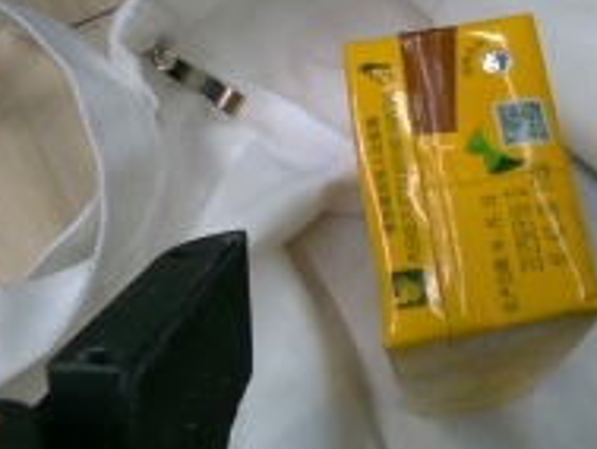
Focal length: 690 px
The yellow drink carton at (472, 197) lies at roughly 12.3 centimeters from the camera.
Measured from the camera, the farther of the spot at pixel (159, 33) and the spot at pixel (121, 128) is the spot at pixel (159, 33).
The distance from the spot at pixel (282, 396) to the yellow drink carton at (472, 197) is 10.3 centimeters.
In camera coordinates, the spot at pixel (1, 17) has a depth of 24.7 centimeters.
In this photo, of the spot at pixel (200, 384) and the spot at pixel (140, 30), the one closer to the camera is the spot at pixel (200, 384).
